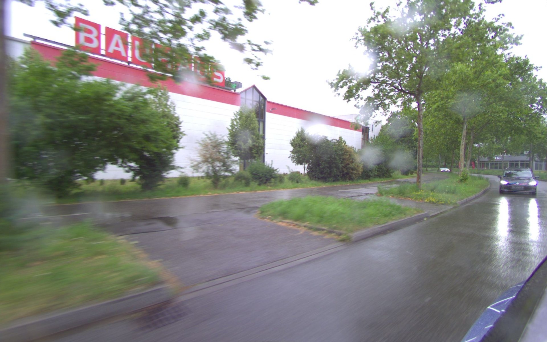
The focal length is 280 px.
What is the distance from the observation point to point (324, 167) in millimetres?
20811

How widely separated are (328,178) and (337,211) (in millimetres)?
13847

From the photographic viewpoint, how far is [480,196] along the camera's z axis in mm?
15656

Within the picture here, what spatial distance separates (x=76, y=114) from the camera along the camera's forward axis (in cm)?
882

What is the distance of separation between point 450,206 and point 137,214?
11.8 meters

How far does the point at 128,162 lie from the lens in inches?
487

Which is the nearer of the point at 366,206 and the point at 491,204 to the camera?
the point at 366,206

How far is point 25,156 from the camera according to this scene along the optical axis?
9166 mm

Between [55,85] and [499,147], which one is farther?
[499,147]

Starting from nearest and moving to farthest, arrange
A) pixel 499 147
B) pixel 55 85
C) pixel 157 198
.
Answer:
pixel 55 85 < pixel 157 198 < pixel 499 147

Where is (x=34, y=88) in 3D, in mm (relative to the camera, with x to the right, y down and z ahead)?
(-7359, -2374, 8850)

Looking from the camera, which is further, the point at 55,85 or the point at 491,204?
the point at 491,204

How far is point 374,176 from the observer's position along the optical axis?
2784cm

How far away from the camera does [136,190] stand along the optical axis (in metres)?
11.9

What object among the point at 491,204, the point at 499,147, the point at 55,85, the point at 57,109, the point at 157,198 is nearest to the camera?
the point at 55,85

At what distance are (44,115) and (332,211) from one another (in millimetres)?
9092

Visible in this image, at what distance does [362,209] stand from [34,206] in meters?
9.90

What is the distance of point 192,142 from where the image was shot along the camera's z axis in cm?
2747

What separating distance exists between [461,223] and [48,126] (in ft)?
42.1

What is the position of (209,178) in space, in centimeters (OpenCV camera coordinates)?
(-313, 53, 1464)

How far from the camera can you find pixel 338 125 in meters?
47.8

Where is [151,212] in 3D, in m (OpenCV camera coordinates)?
(-3.50, 1.27, 8.39)

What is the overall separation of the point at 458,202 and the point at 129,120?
45.6 ft
